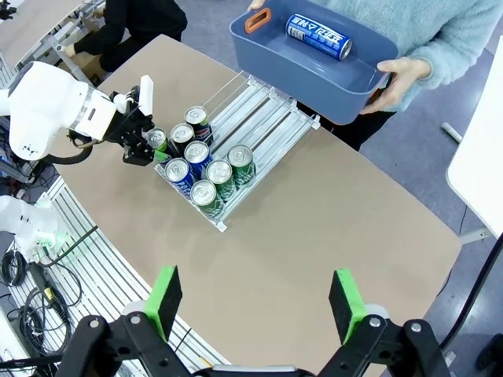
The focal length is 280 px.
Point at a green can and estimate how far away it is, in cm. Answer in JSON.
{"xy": [240, 156], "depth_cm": 55.9}
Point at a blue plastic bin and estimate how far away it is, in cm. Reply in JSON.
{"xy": [335, 88], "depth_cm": 42.4}
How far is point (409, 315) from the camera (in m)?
0.563
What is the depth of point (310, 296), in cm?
59.9
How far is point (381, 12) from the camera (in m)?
0.451
